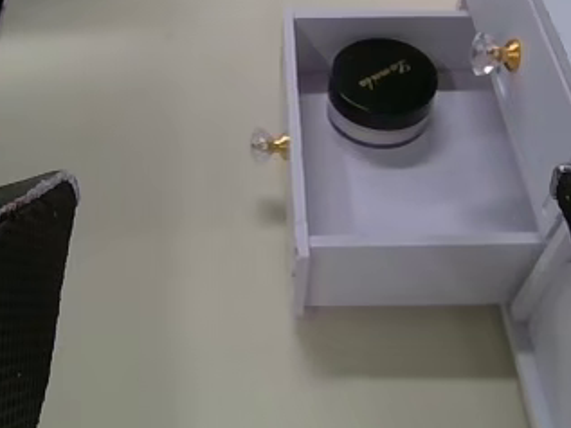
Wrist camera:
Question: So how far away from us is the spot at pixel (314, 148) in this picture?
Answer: Approximately 379 mm.

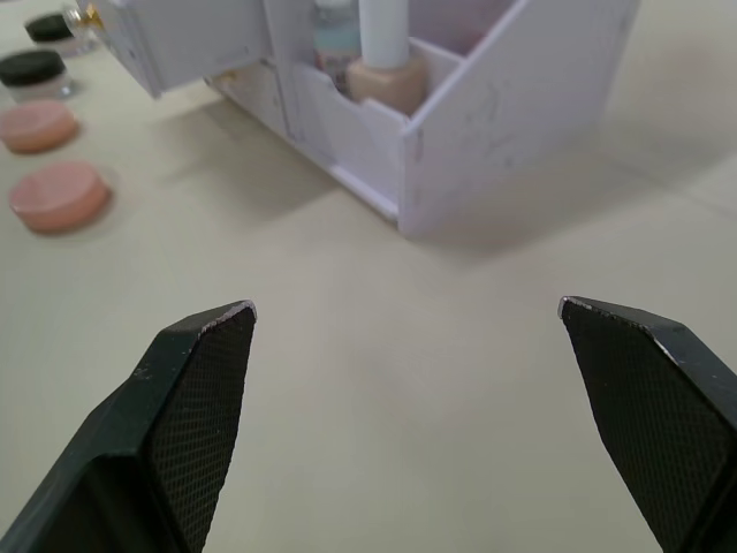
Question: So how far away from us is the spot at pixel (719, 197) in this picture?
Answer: Approximately 280 mm.

